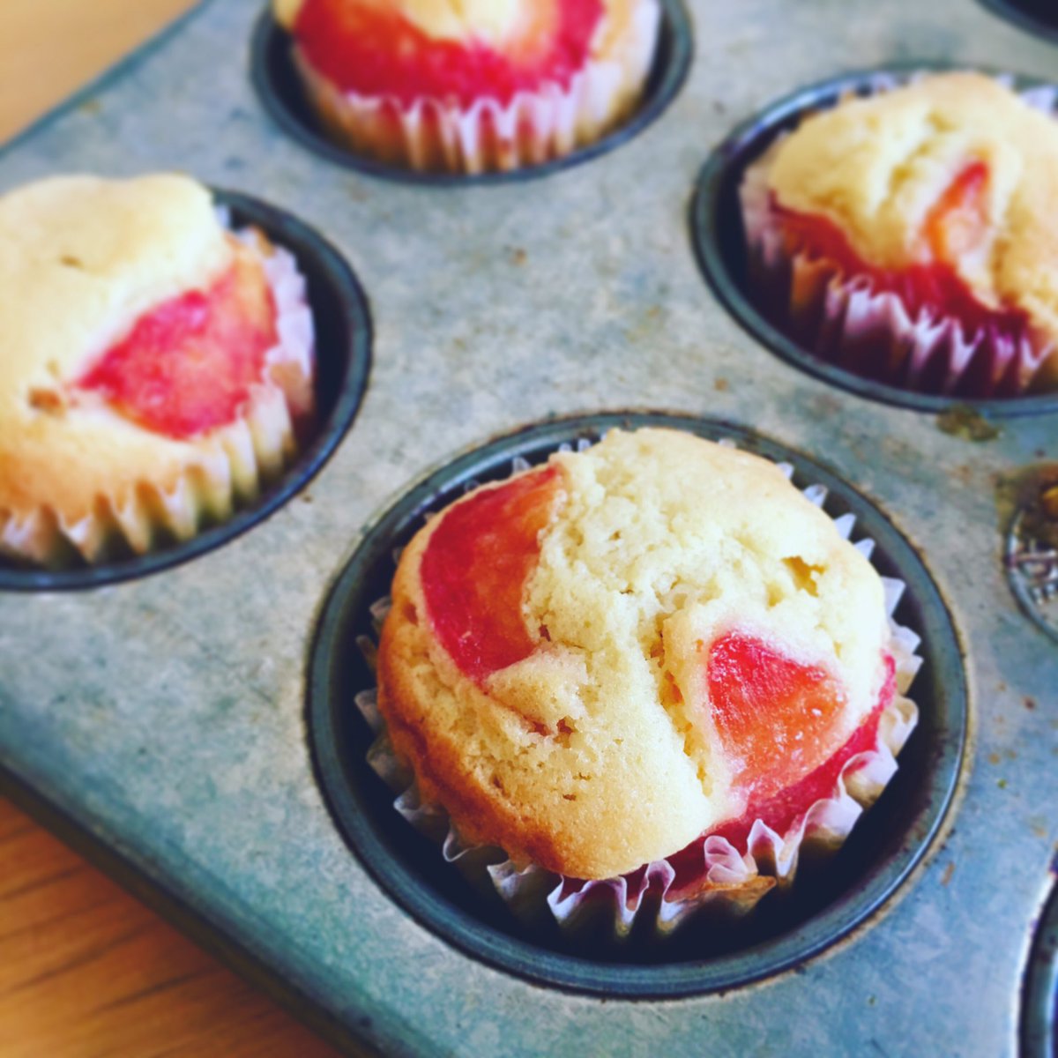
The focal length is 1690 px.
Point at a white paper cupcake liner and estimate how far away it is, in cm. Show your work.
Position in the image: (660, 879)
Edges: (444, 858), (893, 765)
Apparent size = sqrt((893 - 444)^2 + (858 - 765)^2) = 459 px
Actual size ≈ 5.0 cm
Depth = focal length * actual size / apparent size = 1690 * 5.0 / 459 = 18.4 cm
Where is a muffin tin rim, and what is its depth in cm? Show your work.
Position in the image: (554, 959)
Edges: (316, 631), (908, 880)
Apparent size = sqrt((908 - 316)^2 + (880 - 631)^2) = 642 px
Actual size ≈ 7.1 cm
Depth = focal length * actual size / apparent size = 1690 * 7.1 / 642 = 18.7 cm
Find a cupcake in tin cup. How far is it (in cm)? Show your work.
Position in the image: (640, 683)
Edges: (361, 704), (915, 658)
Apparent size = sqrt((915 - 361)^2 + (704 - 658)^2) = 556 px
Actual size ≈ 6.1 cm
Depth = focal length * actual size / apparent size = 1690 * 6.1 / 556 = 18.5 cm
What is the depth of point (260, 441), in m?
0.222
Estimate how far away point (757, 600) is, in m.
0.186
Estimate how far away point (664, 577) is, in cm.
18.8
